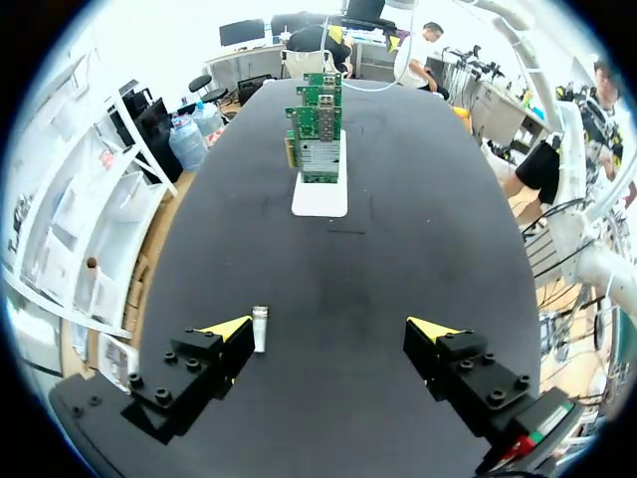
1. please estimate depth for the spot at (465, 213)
approximately 31.4 cm
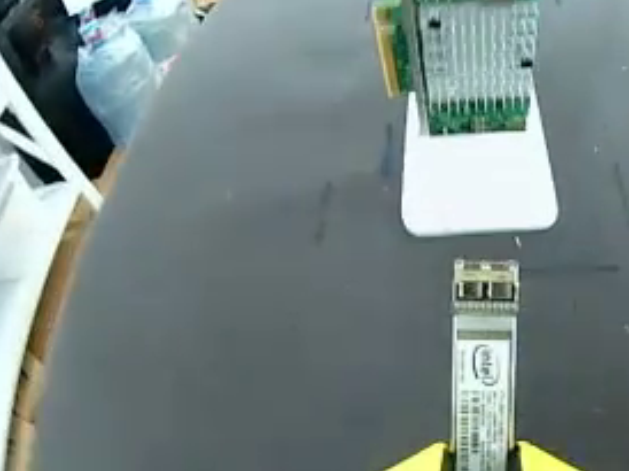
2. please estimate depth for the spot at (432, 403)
approximately 19.3 cm
